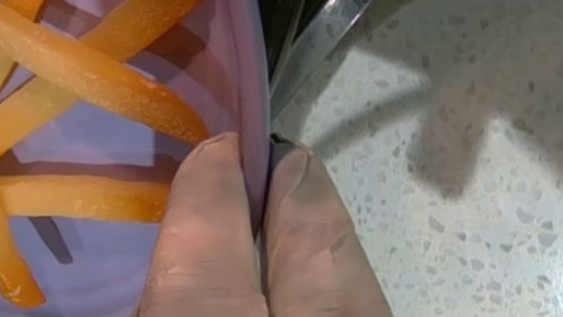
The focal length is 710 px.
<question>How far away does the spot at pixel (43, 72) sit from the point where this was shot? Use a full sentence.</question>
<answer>From where the picture was taken, the spot at pixel (43, 72) is about 13.3 cm away.</answer>
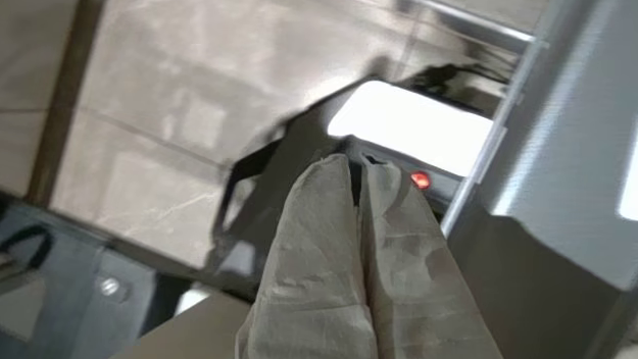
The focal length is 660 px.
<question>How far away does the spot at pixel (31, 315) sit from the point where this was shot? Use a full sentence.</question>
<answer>From where the picture was taken, the spot at pixel (31, 315) is about 48.8 cm away.</answer>
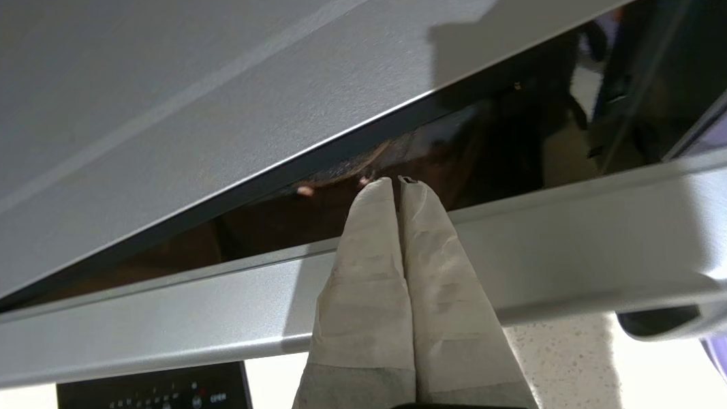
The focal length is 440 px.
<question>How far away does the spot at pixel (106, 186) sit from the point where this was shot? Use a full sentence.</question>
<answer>From where the picture was taken, the spot at pixel (106, 186) is about 16.1 cm away.</answer>
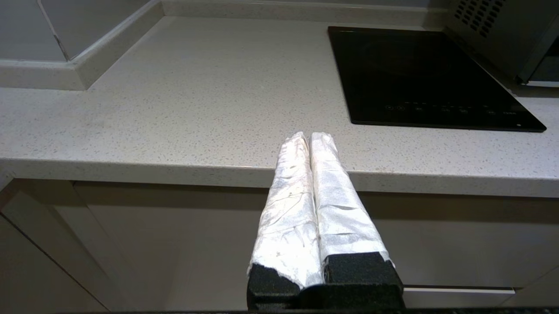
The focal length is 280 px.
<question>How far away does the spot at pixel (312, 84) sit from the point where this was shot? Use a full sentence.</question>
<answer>From where the picture was taken, the spot at pixel (312, 84) is about 55.1 cm away.</answer>
